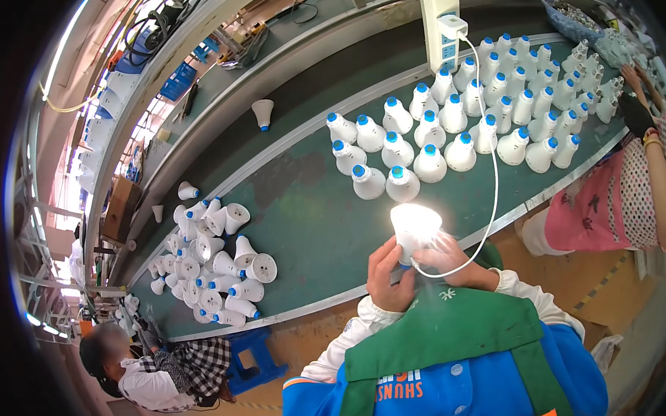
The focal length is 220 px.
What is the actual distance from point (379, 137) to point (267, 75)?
428 millimetres

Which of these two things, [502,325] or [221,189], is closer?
[502,325]

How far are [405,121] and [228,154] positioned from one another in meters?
0.537

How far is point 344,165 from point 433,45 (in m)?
0.310

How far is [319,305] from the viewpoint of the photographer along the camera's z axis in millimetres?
440

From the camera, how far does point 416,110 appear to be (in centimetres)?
40.5

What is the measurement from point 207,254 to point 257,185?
228 millimetres

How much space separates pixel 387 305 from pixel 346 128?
348 millimetres

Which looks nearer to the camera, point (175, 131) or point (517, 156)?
point (517, 156)

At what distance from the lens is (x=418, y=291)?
30.7cm

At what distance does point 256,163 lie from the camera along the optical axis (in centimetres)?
59.1

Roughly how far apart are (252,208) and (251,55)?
67.5 centimetres

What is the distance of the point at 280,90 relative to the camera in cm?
62.3

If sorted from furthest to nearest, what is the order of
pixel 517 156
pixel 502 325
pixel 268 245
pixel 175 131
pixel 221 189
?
pixel 175 131, pixel 221 189, pixel 268 245, pixel 517 156, pixel 502 325

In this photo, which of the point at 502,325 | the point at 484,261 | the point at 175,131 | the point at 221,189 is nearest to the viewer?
the point at 502,325

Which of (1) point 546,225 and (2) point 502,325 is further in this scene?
(1) point 546,225

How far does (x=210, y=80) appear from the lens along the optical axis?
0.893 metres

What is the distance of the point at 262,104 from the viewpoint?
0.565 metres

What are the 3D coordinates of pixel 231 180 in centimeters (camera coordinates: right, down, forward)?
(-30.4, -8.1, 61.9)

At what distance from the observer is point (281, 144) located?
1.846ft

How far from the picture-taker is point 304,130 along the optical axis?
21.32 inches

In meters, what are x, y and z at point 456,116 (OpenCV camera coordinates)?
(0.235, -0.182, 0.360)

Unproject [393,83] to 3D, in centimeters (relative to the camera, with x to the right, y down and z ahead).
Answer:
(13.7, -30.3, 46.6)
